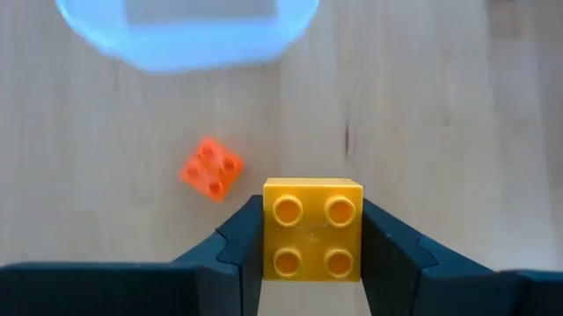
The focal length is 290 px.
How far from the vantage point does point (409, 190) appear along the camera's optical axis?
231 millimetres

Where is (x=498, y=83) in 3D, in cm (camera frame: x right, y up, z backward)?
(19.4, 7.0, -25.4)

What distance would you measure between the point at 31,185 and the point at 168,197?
3.35 inches

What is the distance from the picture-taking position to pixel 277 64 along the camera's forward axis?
21.8cm

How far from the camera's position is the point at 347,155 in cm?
22.3

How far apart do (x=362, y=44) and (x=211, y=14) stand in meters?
0.121

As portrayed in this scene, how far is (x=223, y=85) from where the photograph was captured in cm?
20.9

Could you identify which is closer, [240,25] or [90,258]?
[90,258]

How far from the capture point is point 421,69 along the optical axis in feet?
0.789

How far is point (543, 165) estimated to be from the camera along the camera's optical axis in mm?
258

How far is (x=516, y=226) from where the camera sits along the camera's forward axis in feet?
0.814

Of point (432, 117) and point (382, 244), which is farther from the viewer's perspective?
point (432, 117)

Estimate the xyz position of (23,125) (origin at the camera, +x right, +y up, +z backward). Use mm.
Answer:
(-170, 23, -184)

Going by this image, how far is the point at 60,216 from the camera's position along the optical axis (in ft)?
0.604

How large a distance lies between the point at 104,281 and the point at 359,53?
23.6 cm

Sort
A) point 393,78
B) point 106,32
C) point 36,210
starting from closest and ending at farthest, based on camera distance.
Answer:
1. point 106,32
2. point 36,210
3. point 393,78

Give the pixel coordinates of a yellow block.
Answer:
(312,239)

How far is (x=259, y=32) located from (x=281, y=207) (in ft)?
0.368
